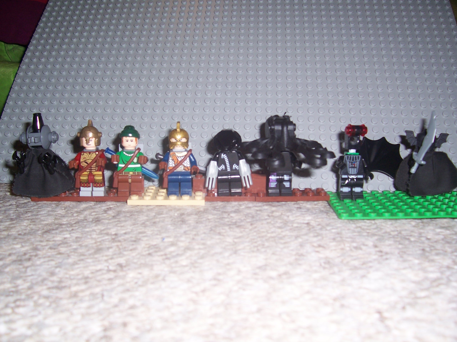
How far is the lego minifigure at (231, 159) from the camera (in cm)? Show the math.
Edge pixels: (228, 129), (228, 195)
Actual span ≈ 4.2 cm
Apparent span = 195 - 129 = 66 px
Focal length ≈ 450 px
Distance = focal length · actual span / apparent span = 450 · 4.2 / 66 = 28.6 cm
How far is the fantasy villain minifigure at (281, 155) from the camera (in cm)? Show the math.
Edge pixels: (267, 195), (323, 146)
Actual span ≈ 4.7 cm
Apparent span = √((323 - 267)² + (195 - 146)²) = 74 px
Distance = focal length · actual span / apparent span = 450 · 4.7 / 74 = 28.6 cm
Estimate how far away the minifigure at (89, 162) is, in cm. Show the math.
Edge pixels: (88, 119), (88, 196)
Actual span ≈ 4.8 cm
Apparent span = 196 - 119 = 77 px
Distance = focal length · actual span / apparent span = 450 · 4.8 / 77 = 28.1 cm
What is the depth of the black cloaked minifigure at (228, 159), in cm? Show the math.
Edge pixels: (228, 130), (228, 195)
Actual span ≈ 4.2 cm
Apparent span = 195 - 130 = 65 px
Distance = focal length · actual span / apparent span = 450 · 4.2 / 65 = 29.1 cm
